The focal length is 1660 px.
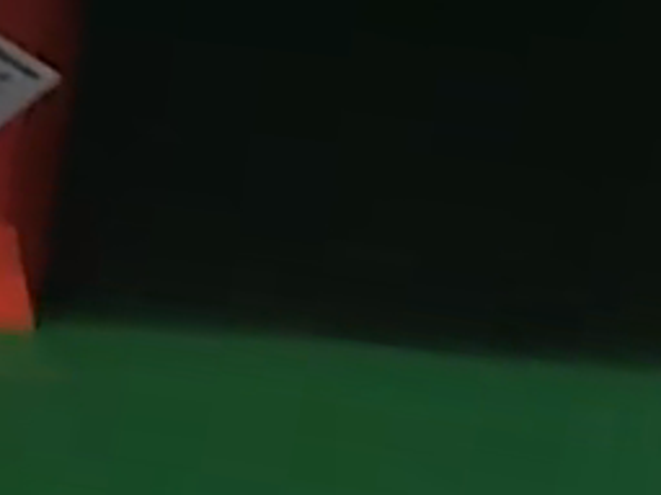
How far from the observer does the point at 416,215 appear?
2.991ft

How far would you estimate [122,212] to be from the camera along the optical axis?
0.837 meters

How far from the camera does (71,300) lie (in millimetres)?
815

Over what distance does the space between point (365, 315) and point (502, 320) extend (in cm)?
7.8

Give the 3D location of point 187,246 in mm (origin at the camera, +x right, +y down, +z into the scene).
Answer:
(-74, -1, 856)

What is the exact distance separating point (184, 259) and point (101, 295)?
2.03 inches

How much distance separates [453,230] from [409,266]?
0.032m

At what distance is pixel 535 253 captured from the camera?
93.2cm

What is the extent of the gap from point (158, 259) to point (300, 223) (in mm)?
83

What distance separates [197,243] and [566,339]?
0.219 metres

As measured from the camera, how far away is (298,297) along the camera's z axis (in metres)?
0.891

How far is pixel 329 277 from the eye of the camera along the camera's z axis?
89.8 cm

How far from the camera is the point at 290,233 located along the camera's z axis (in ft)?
2.902

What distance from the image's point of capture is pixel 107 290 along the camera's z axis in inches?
32.81

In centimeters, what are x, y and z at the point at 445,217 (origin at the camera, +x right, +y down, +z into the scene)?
(6.2, -1.6, 91.8)

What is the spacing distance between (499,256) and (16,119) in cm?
42.6

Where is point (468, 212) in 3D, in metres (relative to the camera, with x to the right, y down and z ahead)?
(0.076, -0.019, 0.923)

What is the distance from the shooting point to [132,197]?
0.838 m
